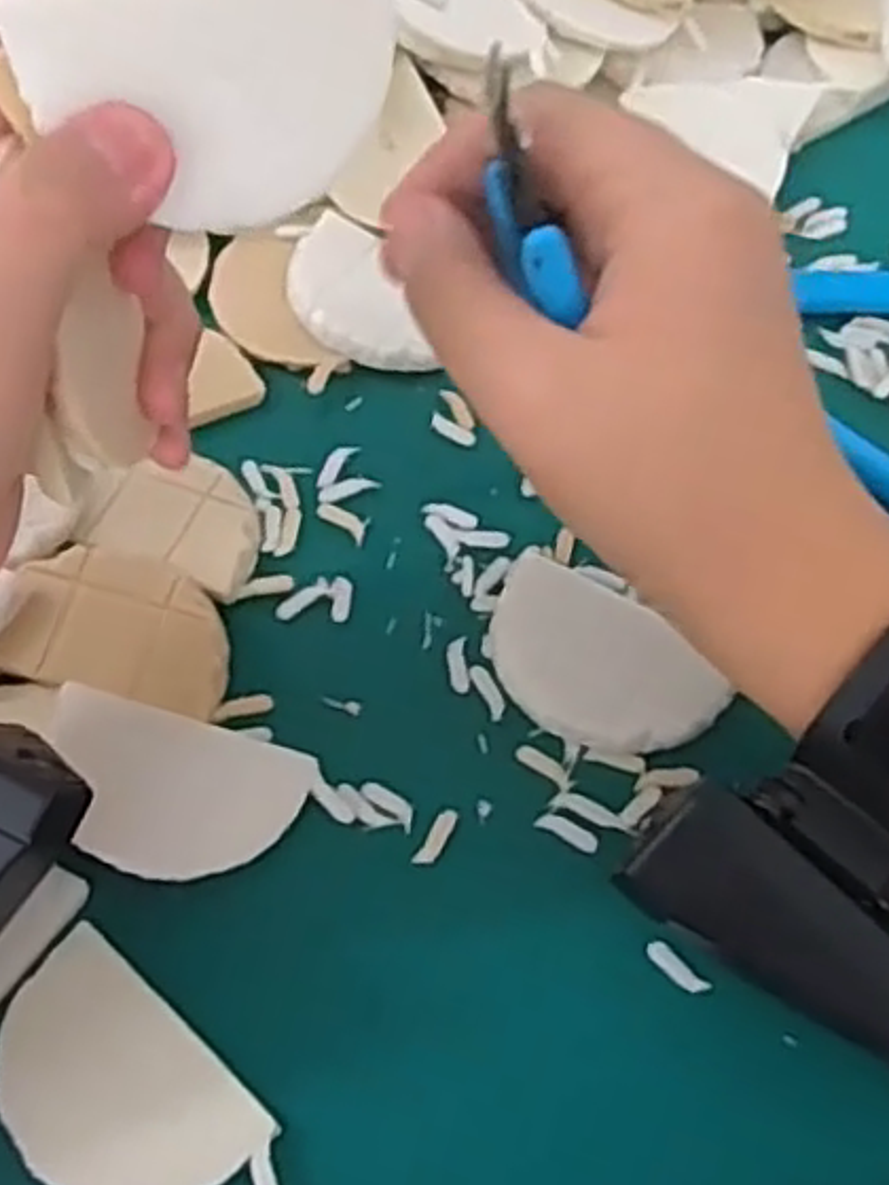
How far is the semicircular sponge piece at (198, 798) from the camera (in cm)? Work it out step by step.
Endpoints: (45, 735), (304, 808)
Physical size ≈ 6.8 cm
Size in the image = √((304 − 45)² + (808 − 735)²) = 269 px
Focal length ≈ 1210 px
Depth = focal length × physical size ÷ size in the image = 1210 × 6.8 ÷ 269 = 30.6 cm
